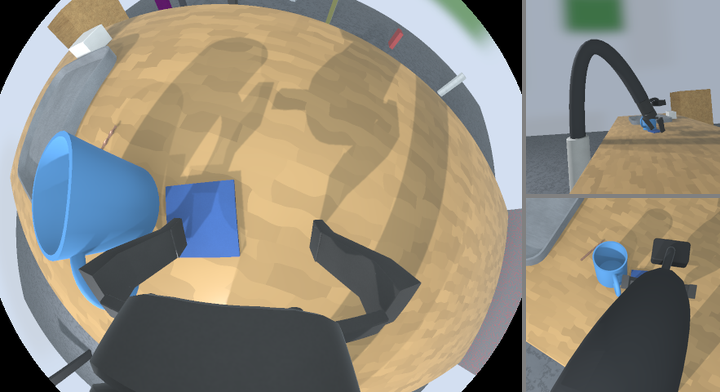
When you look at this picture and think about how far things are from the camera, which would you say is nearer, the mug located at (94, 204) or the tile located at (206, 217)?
The mug
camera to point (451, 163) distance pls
12.9 centimeters
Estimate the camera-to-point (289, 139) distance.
12.5 centimeters
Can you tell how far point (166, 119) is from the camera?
12.5 centimeters
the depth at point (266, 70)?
13.3 centimeters
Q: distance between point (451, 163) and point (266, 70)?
26.3 centimeters
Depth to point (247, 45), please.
13.7 centimeters
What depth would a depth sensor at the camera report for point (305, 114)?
12.8 centimeters
